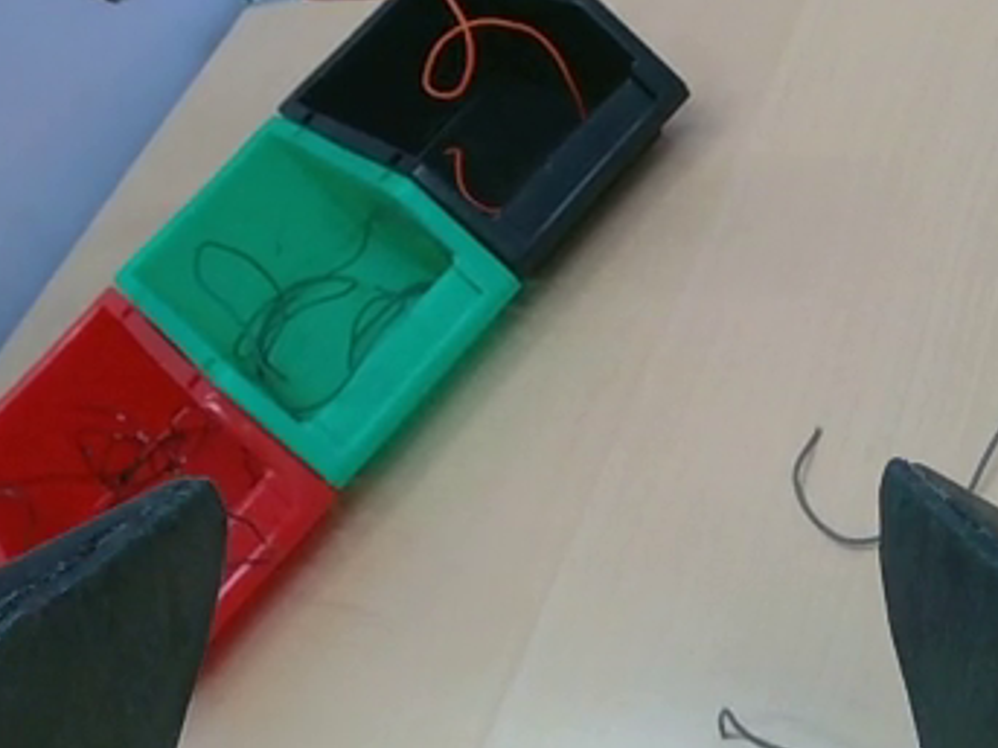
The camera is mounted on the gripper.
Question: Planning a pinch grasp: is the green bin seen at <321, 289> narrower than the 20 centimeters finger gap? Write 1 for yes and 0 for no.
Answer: 1

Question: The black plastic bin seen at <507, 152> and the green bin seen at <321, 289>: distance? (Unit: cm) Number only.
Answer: 12.4

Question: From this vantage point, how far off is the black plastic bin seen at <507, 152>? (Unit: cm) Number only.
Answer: 61.0

